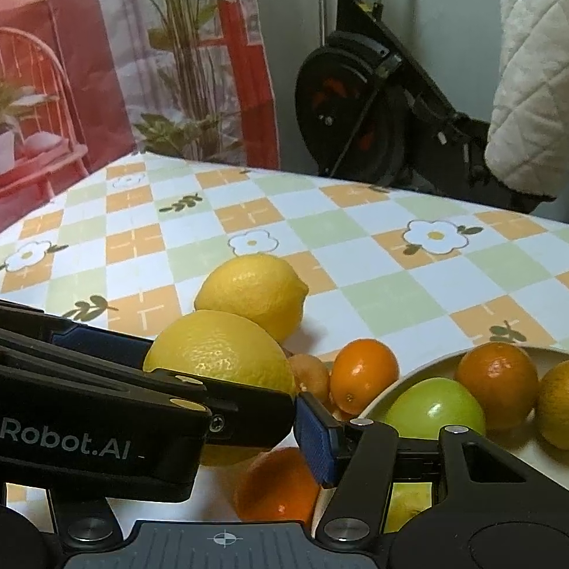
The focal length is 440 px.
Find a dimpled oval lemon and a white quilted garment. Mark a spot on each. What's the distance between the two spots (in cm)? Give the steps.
Dimpled oval lemon: at (260, 288), depth ≈ 23.6 cm
White quilted garment: at (548, 80), depth ≈ 45.3 cm
Offset in the image plane ≈ 57.2 cm
Depth offset = 45.3 - 23.6 = 21.7 cm
Straight-line distance = sqrt(offset in the image plane^2 + depth offset^2) = sqrt(57.2^2 + 21.7^2) = 61.2 cm
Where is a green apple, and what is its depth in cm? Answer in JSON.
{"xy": [438, 401], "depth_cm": 15.9}
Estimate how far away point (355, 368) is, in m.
0.205
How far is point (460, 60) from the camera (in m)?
1.003
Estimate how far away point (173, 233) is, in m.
0.401
